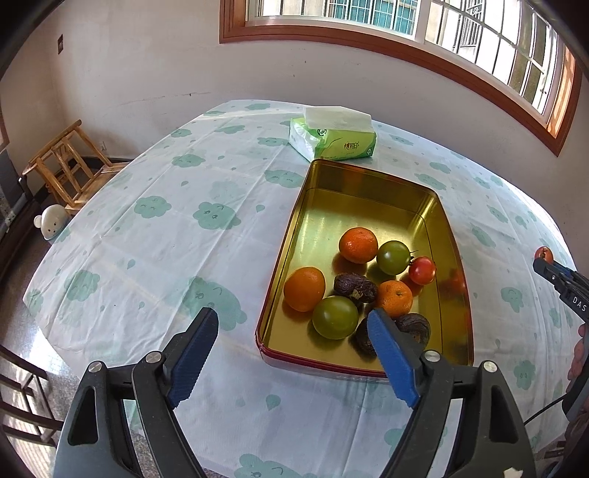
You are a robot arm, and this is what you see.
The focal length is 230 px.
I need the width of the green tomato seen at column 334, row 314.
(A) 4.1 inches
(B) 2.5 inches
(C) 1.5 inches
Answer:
(C) 1.5 inches
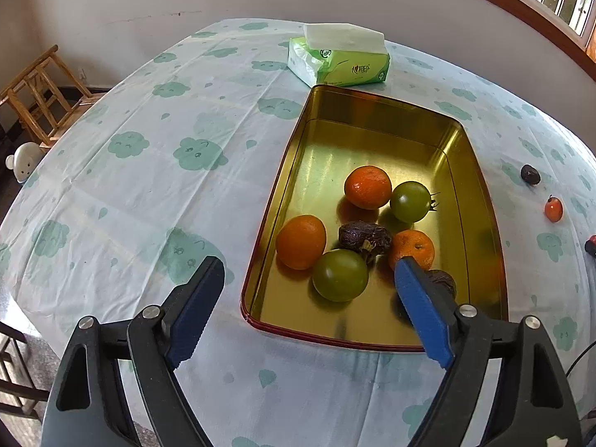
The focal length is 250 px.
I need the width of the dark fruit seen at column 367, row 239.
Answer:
0.9 inches
